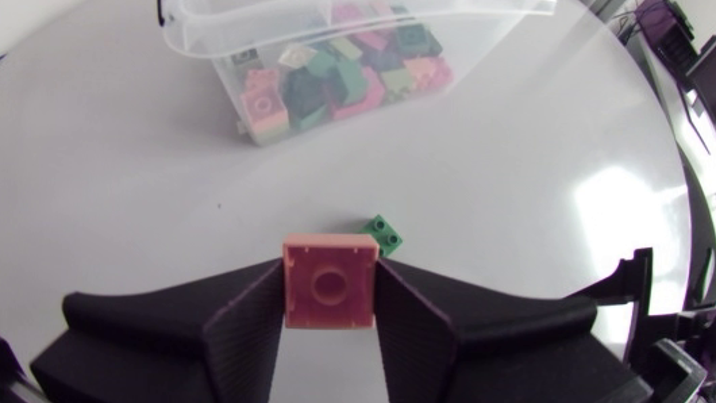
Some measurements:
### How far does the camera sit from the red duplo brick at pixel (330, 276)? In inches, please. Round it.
Its depth is about 4 inches.

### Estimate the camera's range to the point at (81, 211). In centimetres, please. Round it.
I'd say 22 centimetres.

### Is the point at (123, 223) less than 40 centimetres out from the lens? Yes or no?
yes

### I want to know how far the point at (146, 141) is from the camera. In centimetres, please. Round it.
About 25 centimetres from the camera.

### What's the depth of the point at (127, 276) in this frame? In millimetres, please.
It's 215 millimetres away.

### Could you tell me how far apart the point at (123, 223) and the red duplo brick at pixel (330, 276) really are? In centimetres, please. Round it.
The distance is about 24 centimetres.

